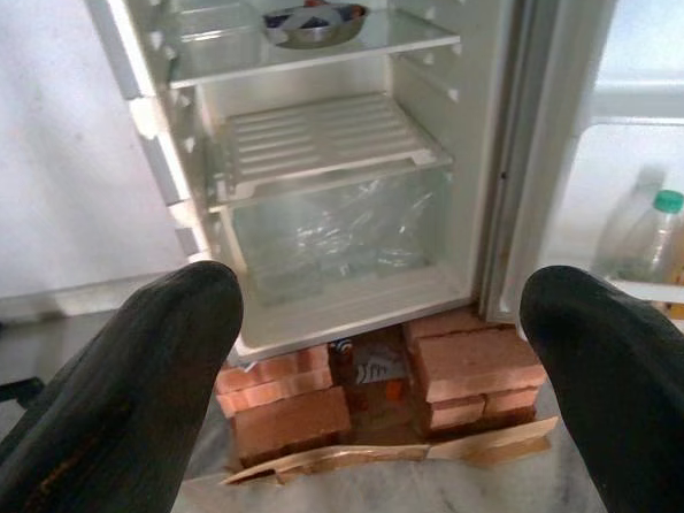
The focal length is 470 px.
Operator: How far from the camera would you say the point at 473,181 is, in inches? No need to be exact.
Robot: 27 inches.
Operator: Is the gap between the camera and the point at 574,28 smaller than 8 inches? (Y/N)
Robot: N.
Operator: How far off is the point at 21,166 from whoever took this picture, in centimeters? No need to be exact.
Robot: 92 centimeters.
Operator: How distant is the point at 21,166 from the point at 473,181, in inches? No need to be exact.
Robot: 34 inches.
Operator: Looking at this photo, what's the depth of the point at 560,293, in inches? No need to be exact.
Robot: 3 inches.
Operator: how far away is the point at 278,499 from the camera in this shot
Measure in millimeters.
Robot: 808 millimeters.
